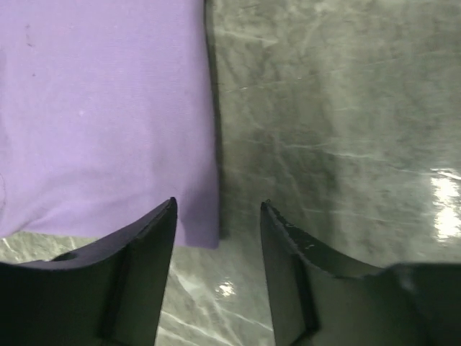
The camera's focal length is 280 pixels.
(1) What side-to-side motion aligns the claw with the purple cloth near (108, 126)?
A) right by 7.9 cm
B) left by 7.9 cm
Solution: B
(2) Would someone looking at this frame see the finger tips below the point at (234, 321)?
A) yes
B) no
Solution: B
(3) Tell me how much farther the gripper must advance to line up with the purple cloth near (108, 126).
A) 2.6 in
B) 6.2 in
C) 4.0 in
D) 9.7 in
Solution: A
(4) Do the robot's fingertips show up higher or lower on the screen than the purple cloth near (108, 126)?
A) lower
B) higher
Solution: A
